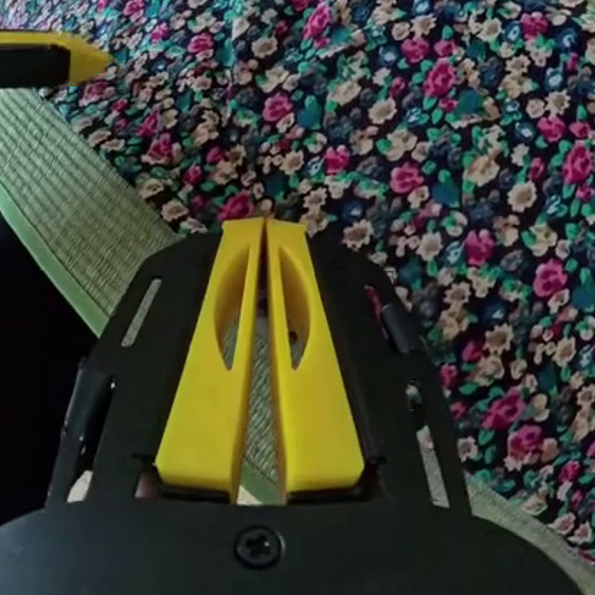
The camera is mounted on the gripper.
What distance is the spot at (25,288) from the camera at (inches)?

Looks like 11.4 in.

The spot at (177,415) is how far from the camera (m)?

Maybe 0.069 m.

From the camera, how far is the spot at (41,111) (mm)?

It's roughly 270 mm from the lens.

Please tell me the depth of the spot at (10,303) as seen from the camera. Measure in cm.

About 28.7 cm.

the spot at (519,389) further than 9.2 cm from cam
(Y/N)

Y

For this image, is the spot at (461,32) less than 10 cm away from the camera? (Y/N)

N

